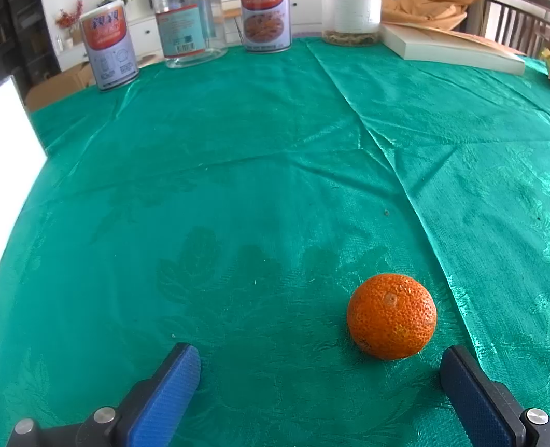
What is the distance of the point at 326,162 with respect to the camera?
0.190 meters

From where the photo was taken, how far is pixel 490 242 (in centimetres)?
13.6

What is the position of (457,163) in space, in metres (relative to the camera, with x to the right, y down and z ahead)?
(0.116, -0.043, 0.181)

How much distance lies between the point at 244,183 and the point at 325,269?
0.245 feet

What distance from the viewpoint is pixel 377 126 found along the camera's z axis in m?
0.216

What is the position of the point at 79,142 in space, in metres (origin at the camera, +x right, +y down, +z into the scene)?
(-0.194, -0.083, 0.266)

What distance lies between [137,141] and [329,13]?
12.09 inches

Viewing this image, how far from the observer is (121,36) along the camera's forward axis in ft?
1.080

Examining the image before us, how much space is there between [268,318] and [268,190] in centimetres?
7.7

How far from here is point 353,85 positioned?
0.274 m

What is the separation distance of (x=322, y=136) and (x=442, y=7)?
74.30 inches

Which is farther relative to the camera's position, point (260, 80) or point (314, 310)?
point (260, 80)

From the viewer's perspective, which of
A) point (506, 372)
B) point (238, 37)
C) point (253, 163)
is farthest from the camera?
point (238, 37)

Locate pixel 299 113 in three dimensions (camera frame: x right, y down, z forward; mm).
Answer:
(17, -86, 238)

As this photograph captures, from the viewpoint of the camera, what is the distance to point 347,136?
21.0 cm

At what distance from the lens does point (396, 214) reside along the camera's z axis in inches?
6.10

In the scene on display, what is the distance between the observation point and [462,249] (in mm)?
135

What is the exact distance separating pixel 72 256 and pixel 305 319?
0.140 meters

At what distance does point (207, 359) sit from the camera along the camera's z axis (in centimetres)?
11.4

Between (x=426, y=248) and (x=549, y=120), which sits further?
(x=549, y=120)

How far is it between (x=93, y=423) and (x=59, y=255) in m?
0.136

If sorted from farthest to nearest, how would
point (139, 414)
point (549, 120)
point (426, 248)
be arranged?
point (549, 120)
point (426, 248)
point (139, 414)

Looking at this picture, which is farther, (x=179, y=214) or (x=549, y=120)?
(x=549, y=120)
